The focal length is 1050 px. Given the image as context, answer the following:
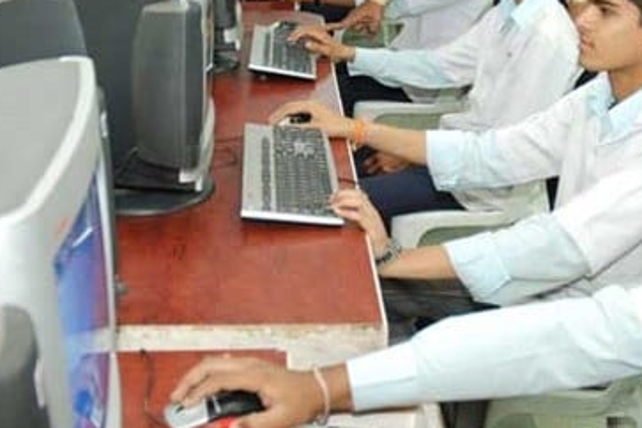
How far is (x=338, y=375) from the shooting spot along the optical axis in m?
1.25

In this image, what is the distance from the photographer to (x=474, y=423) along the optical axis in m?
1.91

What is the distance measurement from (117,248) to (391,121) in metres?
2.20

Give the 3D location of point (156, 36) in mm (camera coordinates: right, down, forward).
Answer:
(-237, -256, 1491)

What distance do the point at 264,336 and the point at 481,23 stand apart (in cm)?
186

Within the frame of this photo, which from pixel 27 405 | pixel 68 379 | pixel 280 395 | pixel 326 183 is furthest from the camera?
pixel 326 183

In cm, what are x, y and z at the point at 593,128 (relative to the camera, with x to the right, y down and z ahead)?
(52, -16, 199)

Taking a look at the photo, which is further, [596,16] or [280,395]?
[596,16]

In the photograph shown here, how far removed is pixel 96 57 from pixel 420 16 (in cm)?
248

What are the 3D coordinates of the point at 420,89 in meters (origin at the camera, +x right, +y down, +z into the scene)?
(0.30, -0.38, 3.20)

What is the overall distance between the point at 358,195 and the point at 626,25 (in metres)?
0.61

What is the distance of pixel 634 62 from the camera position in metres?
1.89

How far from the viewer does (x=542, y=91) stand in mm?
2496

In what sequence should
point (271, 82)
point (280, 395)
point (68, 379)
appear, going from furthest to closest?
1. point (271, 82)
2. point (280, 395)
3. point (68, 379)

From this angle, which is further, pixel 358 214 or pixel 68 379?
pixel 358 214

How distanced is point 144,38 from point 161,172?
1.03ft

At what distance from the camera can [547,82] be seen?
2.48m

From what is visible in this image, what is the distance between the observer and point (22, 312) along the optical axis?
0.54 meters

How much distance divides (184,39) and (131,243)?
1.12 ft

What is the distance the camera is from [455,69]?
3.07m

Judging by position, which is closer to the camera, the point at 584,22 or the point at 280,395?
the point at 280,395

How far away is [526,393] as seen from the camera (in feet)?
4.52

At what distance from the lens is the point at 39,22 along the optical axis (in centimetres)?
152
